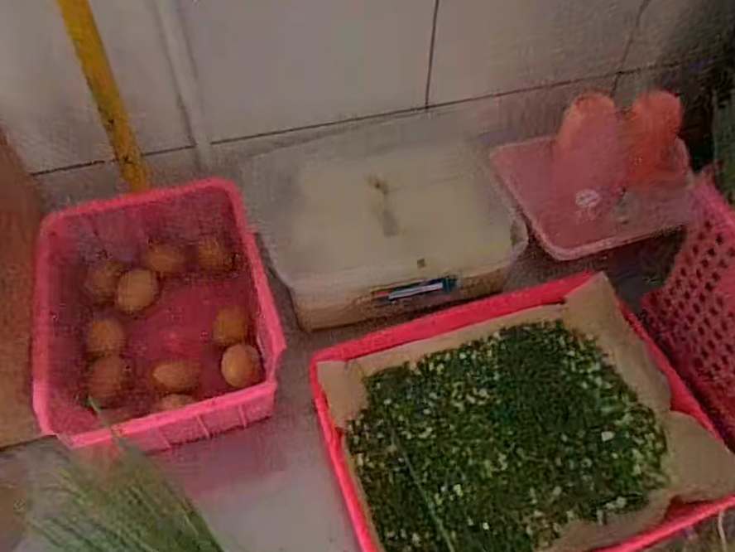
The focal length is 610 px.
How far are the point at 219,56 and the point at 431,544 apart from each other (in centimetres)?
57.0

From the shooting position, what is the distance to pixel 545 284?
0.727 m

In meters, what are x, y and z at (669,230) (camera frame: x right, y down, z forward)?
(0.347, -0.053, 0.706)

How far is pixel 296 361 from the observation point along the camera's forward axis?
636 millimetres

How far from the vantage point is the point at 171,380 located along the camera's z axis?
0.630 m

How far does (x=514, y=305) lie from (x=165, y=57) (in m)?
0.487

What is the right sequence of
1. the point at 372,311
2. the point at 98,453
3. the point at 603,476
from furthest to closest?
the point at 372,311, the point at 603,476, the point at 98,453

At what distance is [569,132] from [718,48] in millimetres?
182

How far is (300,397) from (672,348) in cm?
41.5

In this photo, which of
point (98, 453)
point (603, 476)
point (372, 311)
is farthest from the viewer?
point (372, 311)

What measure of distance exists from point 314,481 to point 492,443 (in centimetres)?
18.7

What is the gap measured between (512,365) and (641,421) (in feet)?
0.465

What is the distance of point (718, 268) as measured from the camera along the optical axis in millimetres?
584

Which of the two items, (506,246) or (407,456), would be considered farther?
(506,246)

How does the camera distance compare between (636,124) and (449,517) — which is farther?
(636,124)

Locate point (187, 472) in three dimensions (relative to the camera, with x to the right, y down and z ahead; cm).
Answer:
(-17.5, 19.0, 59.5)

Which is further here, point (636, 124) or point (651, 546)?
point (636, 124)

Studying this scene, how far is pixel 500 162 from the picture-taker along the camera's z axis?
82.9 centimetres

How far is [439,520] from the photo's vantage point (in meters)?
0.585

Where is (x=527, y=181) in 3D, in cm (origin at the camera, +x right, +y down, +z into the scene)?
(21.4, -12.7, 81.9)

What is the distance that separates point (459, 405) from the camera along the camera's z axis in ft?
2.162

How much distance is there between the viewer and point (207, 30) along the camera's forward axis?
0.682 meters

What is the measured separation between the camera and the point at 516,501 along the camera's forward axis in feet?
1.967
